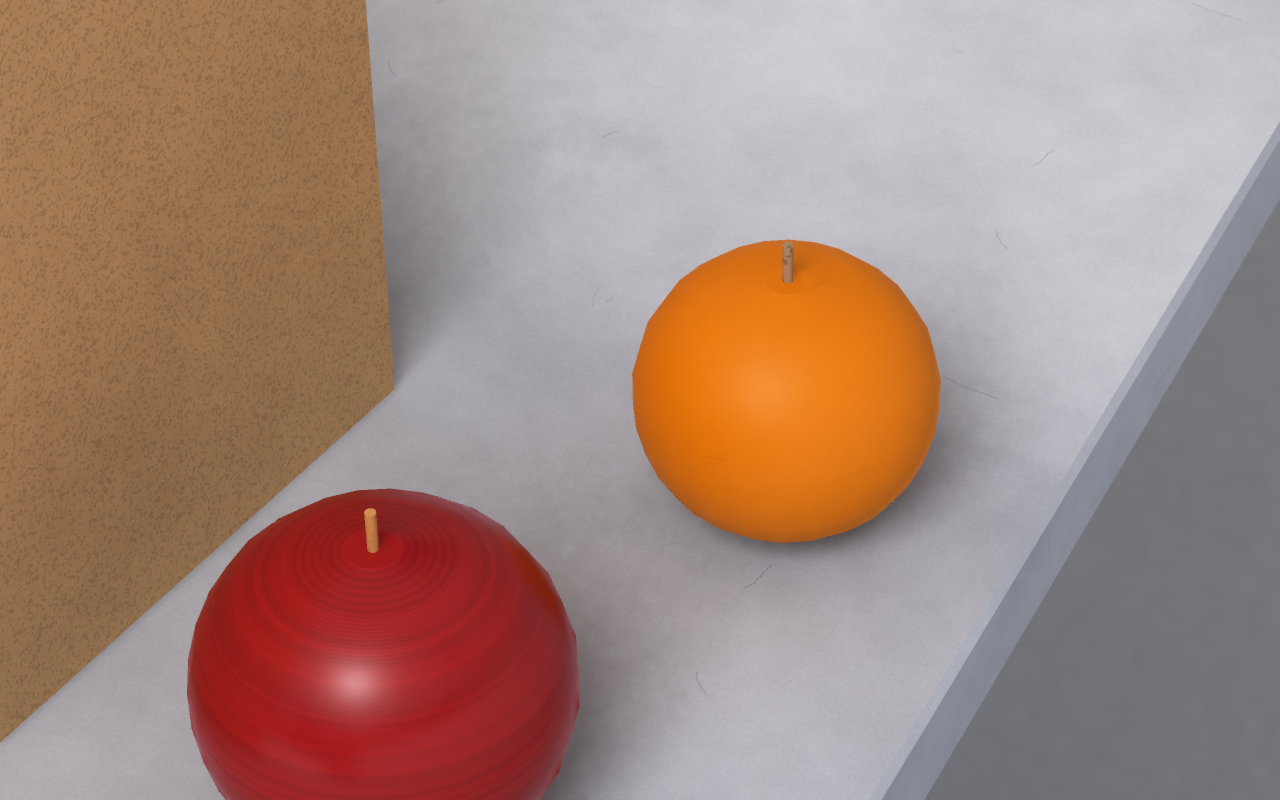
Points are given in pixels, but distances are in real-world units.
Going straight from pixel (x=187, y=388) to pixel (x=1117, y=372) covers 9.4 inches.
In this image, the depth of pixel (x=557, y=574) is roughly 34.6 inches.
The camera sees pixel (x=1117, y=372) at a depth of 36.7 inches.
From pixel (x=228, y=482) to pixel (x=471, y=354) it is 3.5 inches.
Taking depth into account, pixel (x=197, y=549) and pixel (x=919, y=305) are 7.9 inches apart.
